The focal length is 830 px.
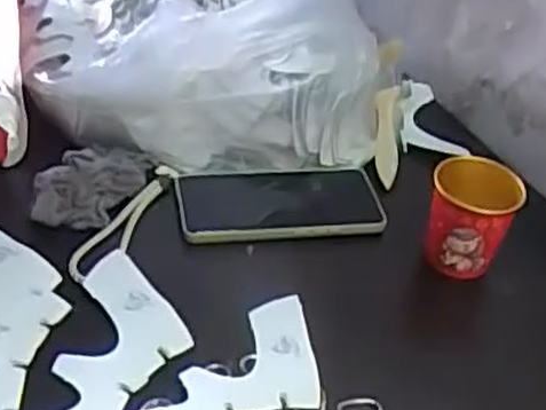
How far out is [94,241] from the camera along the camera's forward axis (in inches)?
24.54

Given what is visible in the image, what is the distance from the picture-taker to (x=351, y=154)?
2.369 feet

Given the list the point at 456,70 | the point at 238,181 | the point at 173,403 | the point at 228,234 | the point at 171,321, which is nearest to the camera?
the point at 173,403

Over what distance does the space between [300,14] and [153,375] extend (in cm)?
35.2

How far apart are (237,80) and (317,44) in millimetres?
81

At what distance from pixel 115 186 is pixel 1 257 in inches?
4.08

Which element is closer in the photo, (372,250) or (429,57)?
(372,250)

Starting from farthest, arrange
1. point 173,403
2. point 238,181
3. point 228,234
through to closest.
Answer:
point 238,181 > point 228,234 > point 173,403

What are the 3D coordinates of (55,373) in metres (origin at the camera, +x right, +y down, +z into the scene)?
(-0.136, 0.106, 0.526)

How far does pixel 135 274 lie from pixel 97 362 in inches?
3.15

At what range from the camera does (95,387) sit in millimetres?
518

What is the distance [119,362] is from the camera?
1.754 feet

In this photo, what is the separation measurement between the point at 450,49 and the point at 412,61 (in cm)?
4.5

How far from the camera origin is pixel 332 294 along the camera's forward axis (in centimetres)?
60.9

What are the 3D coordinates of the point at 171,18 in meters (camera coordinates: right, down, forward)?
(-0.080, -0.147, 0.651)

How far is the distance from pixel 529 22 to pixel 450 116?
13.7 cm

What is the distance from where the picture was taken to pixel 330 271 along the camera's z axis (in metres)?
0.630

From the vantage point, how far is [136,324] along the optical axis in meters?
0.563

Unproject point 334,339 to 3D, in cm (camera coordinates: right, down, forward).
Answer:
(4.2, 9.2, 56.8)

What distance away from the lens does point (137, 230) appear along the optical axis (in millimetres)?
629

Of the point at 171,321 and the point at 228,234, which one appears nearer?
the point at 171,321

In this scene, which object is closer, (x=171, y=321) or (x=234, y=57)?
(x=171, y=321)

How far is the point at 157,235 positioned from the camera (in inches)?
24.84
